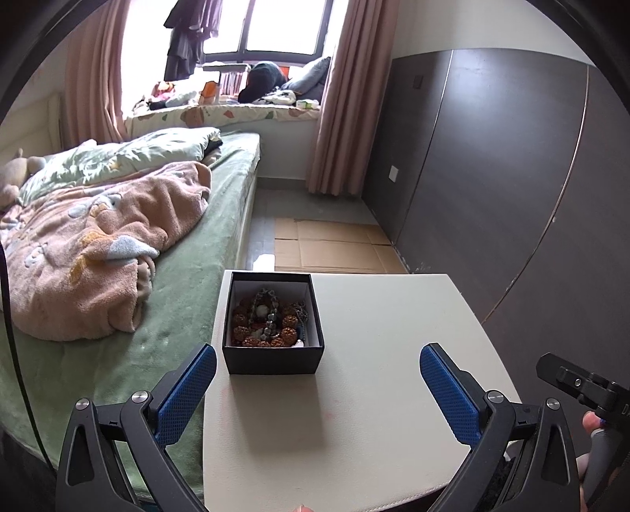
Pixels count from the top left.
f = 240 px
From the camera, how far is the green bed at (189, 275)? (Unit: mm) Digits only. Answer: 356
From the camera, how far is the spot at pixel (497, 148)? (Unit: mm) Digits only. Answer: 586
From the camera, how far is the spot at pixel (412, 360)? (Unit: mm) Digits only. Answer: 301
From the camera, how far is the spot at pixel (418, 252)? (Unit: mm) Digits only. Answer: 1123
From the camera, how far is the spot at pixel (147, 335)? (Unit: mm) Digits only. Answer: 256
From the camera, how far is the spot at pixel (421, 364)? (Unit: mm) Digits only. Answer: 104
